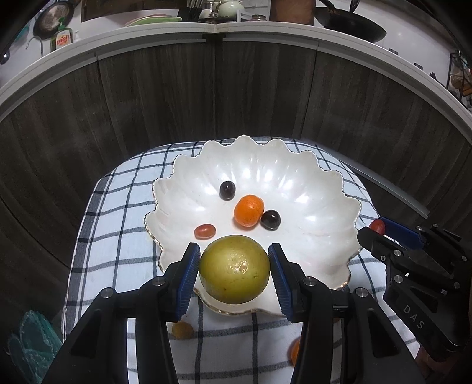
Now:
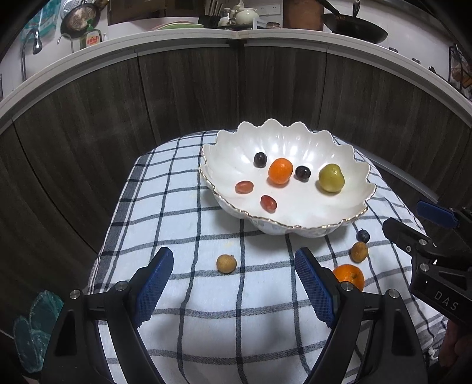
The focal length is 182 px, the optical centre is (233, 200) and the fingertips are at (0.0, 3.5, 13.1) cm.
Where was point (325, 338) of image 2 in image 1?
out of view
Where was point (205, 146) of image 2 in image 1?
[158, 183]
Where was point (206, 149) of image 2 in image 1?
[158, 186]
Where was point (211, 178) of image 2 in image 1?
[163, 230]
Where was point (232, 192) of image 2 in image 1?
[190, 239]
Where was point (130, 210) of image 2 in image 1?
[87, 253]
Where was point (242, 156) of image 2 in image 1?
[206, 185]
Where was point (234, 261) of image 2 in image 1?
[189, 329]
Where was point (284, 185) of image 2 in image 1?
[251, 227]
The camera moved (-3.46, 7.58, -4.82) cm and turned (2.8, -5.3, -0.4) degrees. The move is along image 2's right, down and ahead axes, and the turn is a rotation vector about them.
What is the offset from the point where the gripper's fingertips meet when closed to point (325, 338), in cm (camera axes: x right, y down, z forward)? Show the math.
In image 1: out of view, so can't triangulate
Depth by eye ≈ 13.4 cm
Right of the camera ≈ 9.9 cm
Down from the camera ≈ 14.7 cm
Offset = (right, down, depth) − fingertips = (9.9, 14.7, 13.4) − (0.0, 3.5, 13.1) = (9.9, 11.2, 0.3) cm
Would closing now pinch that exact spot? no
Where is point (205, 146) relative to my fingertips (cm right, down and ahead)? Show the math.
In image 1: (158, 183)
Lens distortion: small
Corrected for the turn = (158, 183) rotated by (-2.8, 5.3, 0.4) degrees = (177, 192)
Shift in y = 192 − 146 = 46 px
Pixels from centre = 192 − 200 = -8 px
Depth = (focal length × move down − pixels from centre × move ahead) / shift = (182 × 7.58 − (-8) × (-4.82)) / 46 = (1379.56 − 38.56) / 46 = 1341 / 46 = 29.2 cm
Right of the camera ≈ -4.6 cm
Down from the camera ≈ -9.0 cm
Offset = (right, down, depth) − fingertips = (-4.6, -9.0, 29.2) − (0.0, 3.5, 13.1) = (-4.6, -12.5, 16.1) cm
Would closing now pinch that exact spot? no
